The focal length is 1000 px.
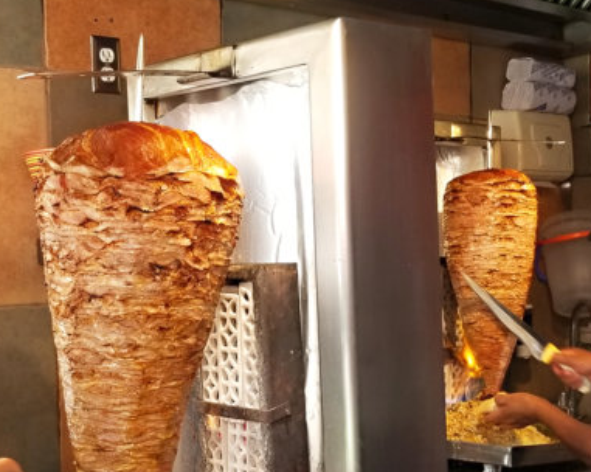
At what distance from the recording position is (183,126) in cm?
271

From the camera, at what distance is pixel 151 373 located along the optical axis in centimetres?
203

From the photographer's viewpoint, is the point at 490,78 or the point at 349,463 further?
the point at 490,78

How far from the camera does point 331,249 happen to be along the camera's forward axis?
2.21 metres

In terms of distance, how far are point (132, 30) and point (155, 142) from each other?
4.79ft

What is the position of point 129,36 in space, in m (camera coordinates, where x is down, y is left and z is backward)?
(-0.65, 0.55, -3.37)

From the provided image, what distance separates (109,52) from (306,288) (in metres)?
1.41

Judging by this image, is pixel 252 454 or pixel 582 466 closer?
pixel 252 454

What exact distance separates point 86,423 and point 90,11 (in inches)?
65.8

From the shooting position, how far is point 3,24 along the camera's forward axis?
3.11 metres

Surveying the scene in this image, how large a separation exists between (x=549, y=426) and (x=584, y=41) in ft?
7.55

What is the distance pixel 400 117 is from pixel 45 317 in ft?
4.74

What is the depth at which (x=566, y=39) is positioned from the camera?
190 inches

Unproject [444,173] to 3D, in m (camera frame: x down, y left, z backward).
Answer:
(-0.24, -0.58, -3.94)

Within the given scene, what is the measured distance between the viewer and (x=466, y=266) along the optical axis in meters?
3.57

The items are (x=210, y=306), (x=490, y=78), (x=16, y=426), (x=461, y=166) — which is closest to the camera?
(x=210, y=306)

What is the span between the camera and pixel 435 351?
7.78 ft

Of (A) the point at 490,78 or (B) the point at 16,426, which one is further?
(A) the point at 490,78

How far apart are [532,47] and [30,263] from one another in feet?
9.03

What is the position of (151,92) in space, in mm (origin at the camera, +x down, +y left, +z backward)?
(-388, 395, -2784)

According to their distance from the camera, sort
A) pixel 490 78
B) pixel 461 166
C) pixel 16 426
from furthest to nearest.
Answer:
pixel 490 78 > pixel 461 166 > pixel 16 426

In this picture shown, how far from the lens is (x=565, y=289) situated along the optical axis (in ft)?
15.3

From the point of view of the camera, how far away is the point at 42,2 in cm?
320
